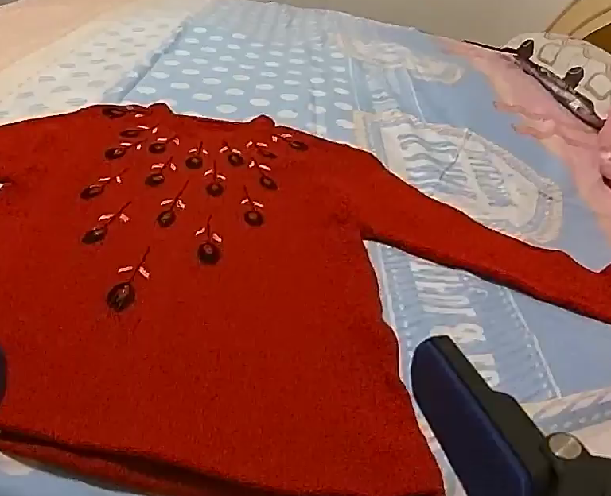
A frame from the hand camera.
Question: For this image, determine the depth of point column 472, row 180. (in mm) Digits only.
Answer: 637

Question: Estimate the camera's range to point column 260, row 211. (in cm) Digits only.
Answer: 46.3

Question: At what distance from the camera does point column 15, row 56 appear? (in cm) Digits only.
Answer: 71.9

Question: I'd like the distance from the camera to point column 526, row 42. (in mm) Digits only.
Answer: 1273

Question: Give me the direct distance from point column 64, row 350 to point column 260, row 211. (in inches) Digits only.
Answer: 9.5

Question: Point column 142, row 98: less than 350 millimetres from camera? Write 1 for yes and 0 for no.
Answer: 0

